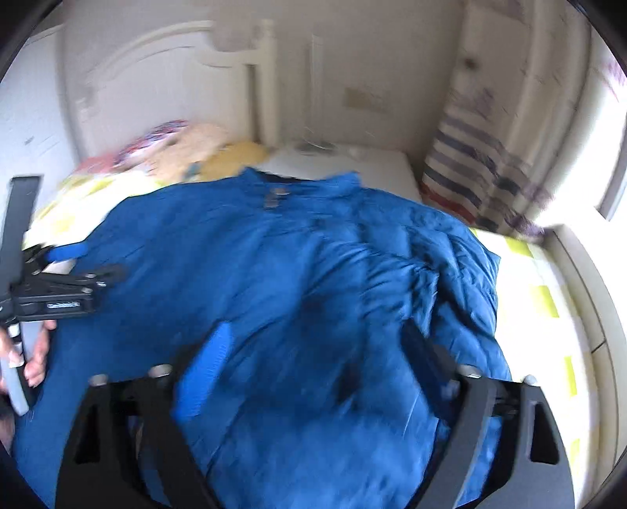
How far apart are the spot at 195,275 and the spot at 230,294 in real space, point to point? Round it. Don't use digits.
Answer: Four centimetres
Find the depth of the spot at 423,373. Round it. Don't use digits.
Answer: Eight centimetres
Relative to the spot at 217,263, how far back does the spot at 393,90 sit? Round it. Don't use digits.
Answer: Fifty-six centimetres
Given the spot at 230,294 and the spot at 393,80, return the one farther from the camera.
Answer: The spot at 393,80
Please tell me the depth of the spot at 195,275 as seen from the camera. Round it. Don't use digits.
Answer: Eighteen centimetres
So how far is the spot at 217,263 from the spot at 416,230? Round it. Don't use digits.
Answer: Twenty-one centimetres
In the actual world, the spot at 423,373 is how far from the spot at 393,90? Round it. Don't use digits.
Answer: One hundred two centimetres
